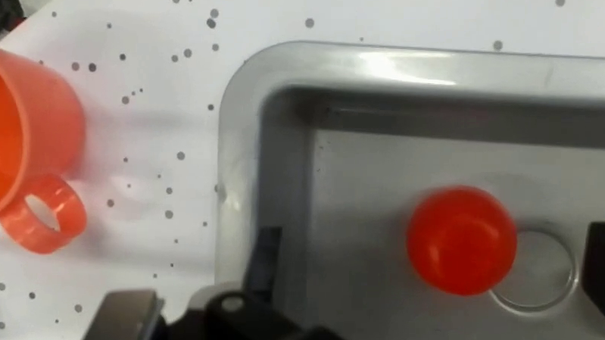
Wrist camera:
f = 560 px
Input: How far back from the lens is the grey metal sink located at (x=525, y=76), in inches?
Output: 6.8 in
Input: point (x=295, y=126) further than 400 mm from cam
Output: no
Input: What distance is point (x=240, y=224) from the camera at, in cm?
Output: 19.9 cm
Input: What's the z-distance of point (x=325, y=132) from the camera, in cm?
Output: 25.1 cm
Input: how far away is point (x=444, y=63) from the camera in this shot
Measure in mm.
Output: 178 mm
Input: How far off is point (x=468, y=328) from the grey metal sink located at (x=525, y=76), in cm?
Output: 12.3 cm
